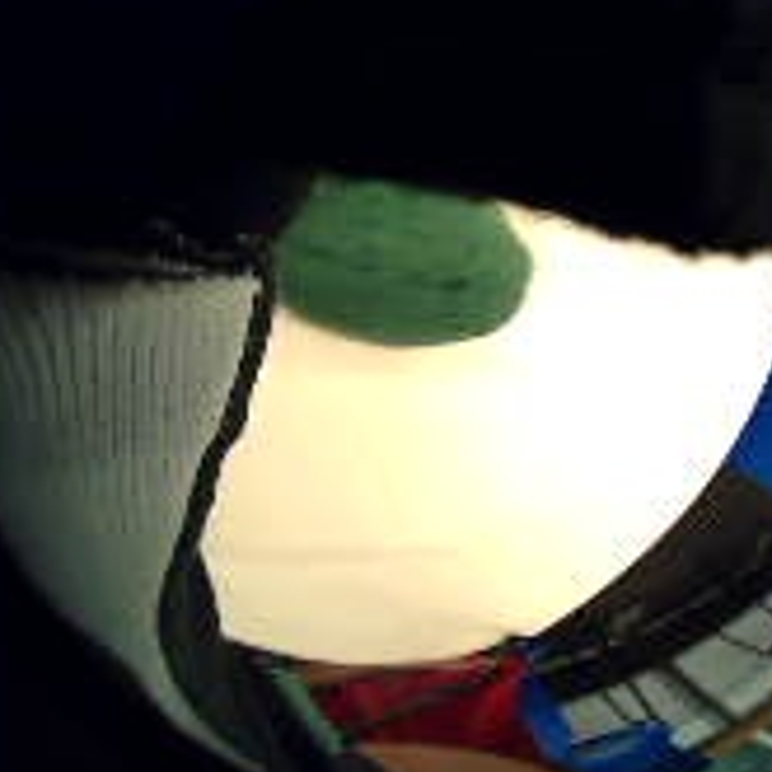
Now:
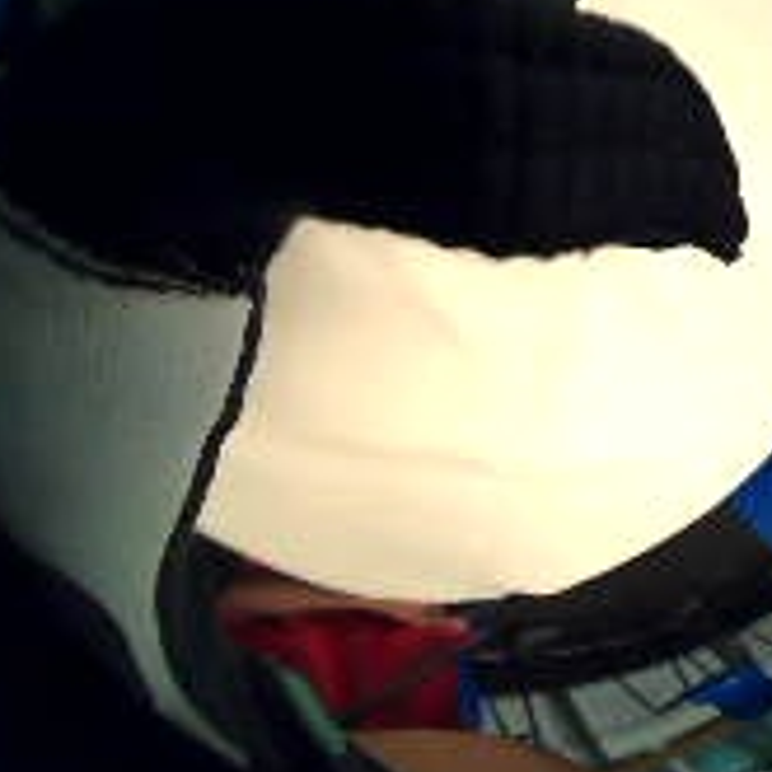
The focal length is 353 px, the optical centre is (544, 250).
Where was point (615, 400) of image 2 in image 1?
[487, 452]
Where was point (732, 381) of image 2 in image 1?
[650, 373]
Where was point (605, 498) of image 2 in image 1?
[538, 538]
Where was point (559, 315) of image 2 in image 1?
[363, 395]
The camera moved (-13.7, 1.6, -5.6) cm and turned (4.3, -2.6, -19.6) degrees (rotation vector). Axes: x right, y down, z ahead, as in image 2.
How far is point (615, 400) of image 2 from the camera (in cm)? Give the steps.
Same point in image 1: (487, 452)
Lens distortion: too large to triangulate
Estimated depth ≈ 27.5 cm
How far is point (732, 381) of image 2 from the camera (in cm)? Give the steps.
Same point in image 1: (650, 373)
Lens distortion: too large to triangulate
Estimated depth ≈ 33.0 cm
